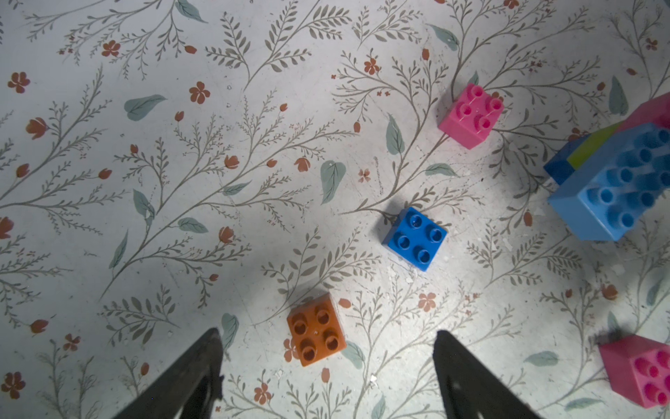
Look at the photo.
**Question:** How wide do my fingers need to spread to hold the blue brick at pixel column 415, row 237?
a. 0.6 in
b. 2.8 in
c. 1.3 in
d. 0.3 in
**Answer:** c

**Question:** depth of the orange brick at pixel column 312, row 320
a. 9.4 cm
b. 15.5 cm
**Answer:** b

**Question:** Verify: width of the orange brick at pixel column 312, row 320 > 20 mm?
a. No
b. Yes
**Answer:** b

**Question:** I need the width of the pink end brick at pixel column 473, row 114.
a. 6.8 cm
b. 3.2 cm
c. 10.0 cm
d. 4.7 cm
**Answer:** b

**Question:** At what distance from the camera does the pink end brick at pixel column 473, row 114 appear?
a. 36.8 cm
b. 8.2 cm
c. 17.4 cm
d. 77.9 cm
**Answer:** c

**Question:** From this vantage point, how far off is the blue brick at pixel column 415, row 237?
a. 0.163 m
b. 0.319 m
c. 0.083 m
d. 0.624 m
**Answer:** a

